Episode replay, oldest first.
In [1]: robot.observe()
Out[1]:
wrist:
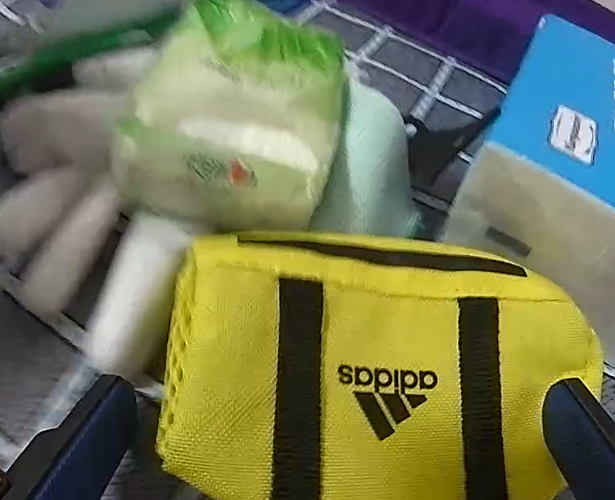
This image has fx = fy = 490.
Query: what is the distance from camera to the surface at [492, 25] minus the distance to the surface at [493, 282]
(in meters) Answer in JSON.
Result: {"value_m": 0.12}
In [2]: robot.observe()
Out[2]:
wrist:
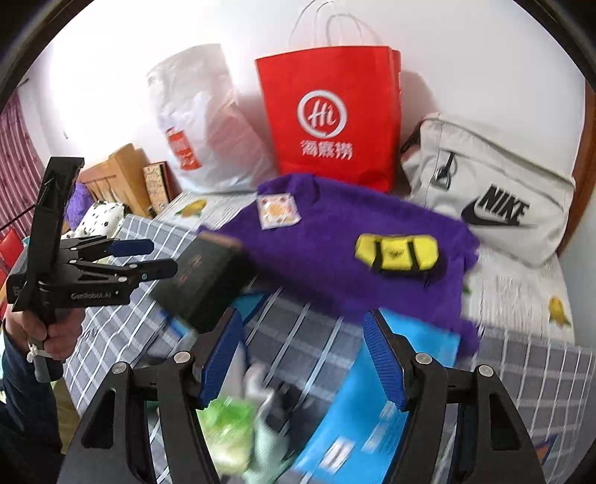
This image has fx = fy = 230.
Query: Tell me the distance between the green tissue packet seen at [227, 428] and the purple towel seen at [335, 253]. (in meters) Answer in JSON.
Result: {"value_m": 0.25}
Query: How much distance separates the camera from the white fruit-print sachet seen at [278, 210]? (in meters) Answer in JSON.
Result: {"value_m": 0.38}
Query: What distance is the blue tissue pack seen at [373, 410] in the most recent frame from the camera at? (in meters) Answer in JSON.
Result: {"value_m": 0.14}
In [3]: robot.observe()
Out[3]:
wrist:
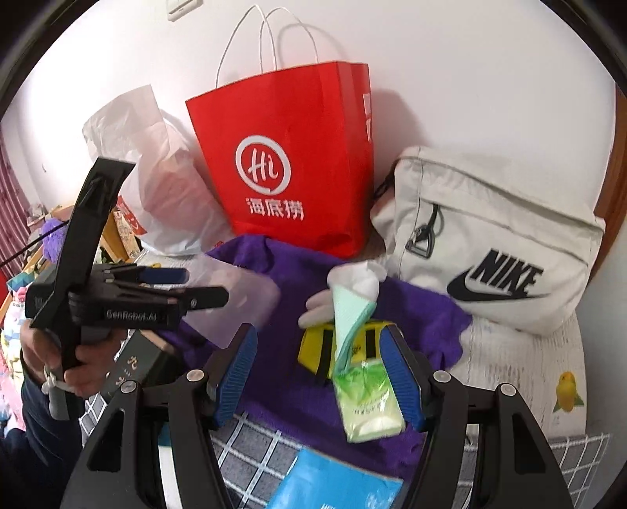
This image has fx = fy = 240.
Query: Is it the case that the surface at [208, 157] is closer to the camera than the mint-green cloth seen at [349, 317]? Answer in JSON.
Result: {"value": false}
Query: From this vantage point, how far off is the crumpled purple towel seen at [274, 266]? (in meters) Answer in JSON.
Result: {"value_m": 0.37}
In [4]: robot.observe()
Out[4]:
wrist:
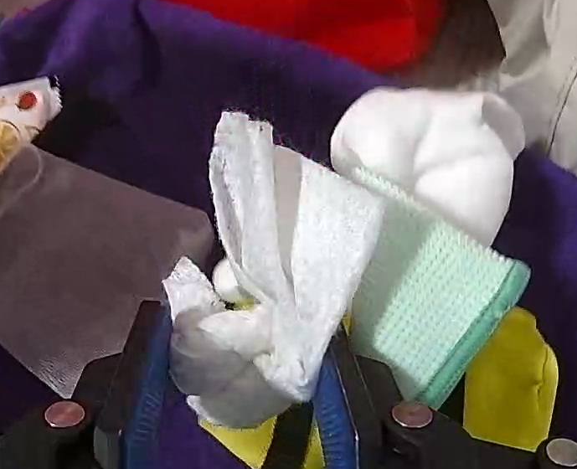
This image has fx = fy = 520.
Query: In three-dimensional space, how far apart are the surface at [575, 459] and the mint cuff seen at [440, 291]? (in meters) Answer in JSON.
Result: {"value_m": 0.05}
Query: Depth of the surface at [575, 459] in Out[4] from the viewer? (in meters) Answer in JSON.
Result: {"value_m": 0.07}
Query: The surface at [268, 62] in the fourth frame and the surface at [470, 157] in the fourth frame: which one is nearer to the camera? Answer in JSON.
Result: {"value": "surface at [470, 157] in the fourth frame"}
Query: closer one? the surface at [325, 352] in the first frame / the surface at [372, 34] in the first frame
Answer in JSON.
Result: {"value": "surface at [325, 352] in the first frame"}
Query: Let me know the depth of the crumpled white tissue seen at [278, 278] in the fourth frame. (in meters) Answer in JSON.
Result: {"value_m": 0.12}
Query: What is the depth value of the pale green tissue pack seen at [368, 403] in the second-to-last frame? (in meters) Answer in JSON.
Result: {"value_m": 0.18}
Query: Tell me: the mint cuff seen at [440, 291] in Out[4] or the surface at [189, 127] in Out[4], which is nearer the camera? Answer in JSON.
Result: {"value": "mint cuff seen at [440, 291] in Out[4]"}
